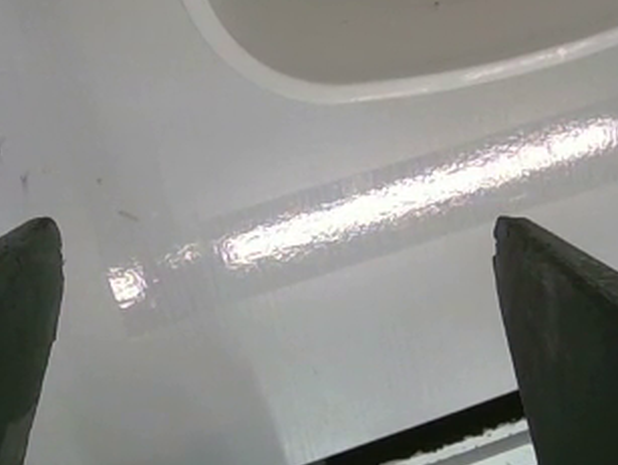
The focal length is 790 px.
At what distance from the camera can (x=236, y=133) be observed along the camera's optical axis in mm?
364

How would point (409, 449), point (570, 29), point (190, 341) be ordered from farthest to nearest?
1. point (409, 449)
2. point (190, 341)
3. point (570, 29)

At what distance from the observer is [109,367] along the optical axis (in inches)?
15.76

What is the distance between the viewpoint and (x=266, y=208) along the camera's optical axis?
0.384 metres

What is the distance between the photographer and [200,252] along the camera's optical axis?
1.265ft

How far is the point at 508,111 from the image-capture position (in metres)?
0.392

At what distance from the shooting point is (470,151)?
1.304 feet

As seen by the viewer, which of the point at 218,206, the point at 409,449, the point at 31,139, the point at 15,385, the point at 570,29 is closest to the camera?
the point at 15,385

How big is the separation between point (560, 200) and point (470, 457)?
0.541 ft

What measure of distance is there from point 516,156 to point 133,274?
0.202 m

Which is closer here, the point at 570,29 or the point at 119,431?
the point at 570,29

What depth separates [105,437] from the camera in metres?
0.417

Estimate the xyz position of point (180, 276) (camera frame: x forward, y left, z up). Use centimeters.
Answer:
(38.9, 6.3, -2.1)

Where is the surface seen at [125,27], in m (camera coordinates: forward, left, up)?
(0.332, 0.080, 0.089)

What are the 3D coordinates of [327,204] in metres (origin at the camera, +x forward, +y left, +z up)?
(0.391, -0.009, 0.015)

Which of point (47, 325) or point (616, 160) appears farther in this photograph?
point (616, 160)

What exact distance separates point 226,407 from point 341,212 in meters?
0.123

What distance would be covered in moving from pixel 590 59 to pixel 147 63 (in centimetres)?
22.0

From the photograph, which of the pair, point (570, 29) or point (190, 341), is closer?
point (570, 29)

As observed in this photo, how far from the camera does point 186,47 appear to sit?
1.121 ft

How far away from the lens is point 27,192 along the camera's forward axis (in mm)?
353

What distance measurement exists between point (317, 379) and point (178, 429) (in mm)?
78

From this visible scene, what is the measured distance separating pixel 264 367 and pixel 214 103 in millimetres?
146
